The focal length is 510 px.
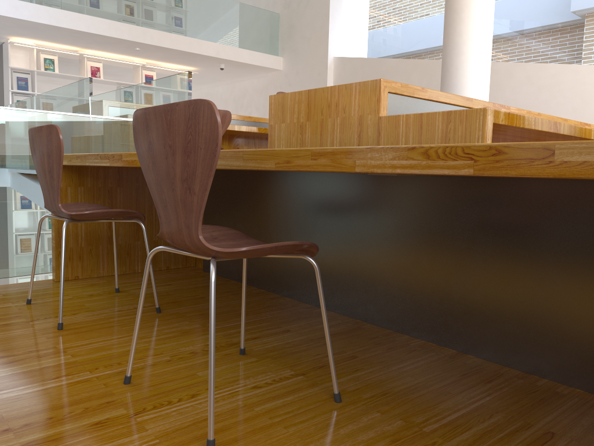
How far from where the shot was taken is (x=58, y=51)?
7702 mm

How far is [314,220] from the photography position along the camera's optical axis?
2.13m

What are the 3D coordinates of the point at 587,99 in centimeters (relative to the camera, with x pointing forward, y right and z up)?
(546, 309, 131)

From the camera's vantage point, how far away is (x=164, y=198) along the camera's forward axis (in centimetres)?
117

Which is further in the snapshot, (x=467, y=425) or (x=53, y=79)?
(x=53, y=79)

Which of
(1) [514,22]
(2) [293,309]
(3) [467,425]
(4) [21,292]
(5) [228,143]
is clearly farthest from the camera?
(1) [514,22]

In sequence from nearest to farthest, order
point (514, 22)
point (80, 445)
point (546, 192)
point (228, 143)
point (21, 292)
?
point (80, 445) < point (546, 192) < point (21, 292) < point (228, 143) < point (514, 22)

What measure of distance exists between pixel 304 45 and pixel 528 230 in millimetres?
7748

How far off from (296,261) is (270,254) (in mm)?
1107

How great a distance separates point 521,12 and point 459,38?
7.59 feet

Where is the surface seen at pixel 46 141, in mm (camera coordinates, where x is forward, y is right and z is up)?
(1779, -868, 280)

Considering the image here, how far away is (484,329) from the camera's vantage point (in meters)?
1.57

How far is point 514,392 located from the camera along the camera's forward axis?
1344mm

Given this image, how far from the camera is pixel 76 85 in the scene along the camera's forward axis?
4.37 m

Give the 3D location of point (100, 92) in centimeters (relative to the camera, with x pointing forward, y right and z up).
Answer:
(1227, -470, 312)

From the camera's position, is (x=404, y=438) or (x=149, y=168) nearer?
(x=404, y=438)

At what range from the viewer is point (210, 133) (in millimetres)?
993

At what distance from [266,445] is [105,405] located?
42 cm

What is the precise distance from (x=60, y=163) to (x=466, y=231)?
1.35 metres

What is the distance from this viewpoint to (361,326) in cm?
189

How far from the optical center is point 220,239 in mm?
1364

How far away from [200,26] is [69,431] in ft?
25.9

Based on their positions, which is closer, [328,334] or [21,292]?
[328,334]
